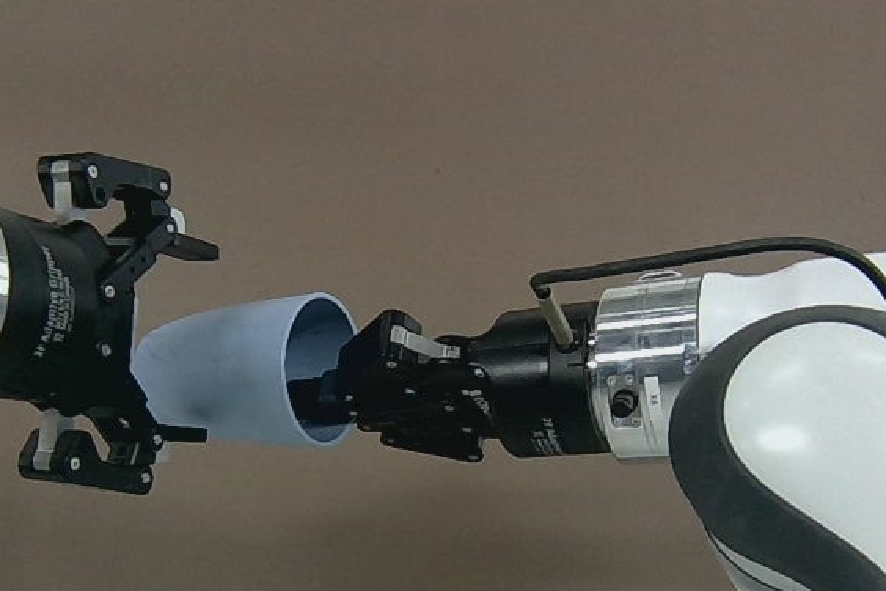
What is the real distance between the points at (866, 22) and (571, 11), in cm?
24.4
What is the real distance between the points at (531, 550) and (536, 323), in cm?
36.2
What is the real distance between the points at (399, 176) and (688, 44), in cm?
26.2
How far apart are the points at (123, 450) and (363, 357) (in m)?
0.124
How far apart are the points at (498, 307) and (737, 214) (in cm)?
21.1
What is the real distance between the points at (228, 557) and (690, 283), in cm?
47.8
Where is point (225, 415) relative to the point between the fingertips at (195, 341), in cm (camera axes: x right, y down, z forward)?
1.6, 3.8, -0.2
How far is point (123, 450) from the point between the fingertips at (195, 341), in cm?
7.7
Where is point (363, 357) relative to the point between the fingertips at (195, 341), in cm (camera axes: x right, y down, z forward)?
8.7, 0.9, -1.4
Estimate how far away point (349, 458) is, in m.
0.850
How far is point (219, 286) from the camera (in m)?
0.866
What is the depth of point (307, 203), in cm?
87.3
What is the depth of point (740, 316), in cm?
46.9
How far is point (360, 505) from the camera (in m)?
0.848
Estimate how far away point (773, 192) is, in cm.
87.4
